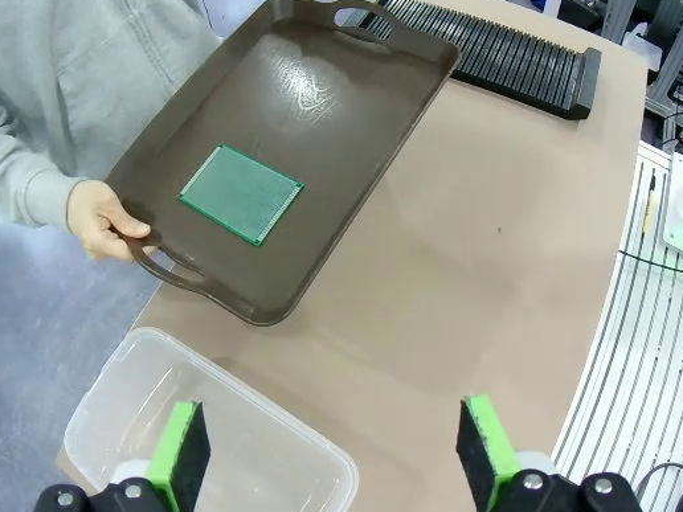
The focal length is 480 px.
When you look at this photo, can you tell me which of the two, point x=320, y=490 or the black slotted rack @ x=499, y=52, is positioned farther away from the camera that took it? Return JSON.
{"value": "black slotted rack @ x=499, y=52"}
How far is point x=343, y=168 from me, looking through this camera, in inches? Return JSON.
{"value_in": 22.1}
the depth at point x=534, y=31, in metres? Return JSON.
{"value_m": 0.846}
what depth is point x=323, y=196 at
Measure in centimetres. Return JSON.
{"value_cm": 55.3}
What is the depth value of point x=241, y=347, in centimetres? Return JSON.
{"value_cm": 62.4}
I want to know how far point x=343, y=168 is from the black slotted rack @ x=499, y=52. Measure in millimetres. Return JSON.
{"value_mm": 474}
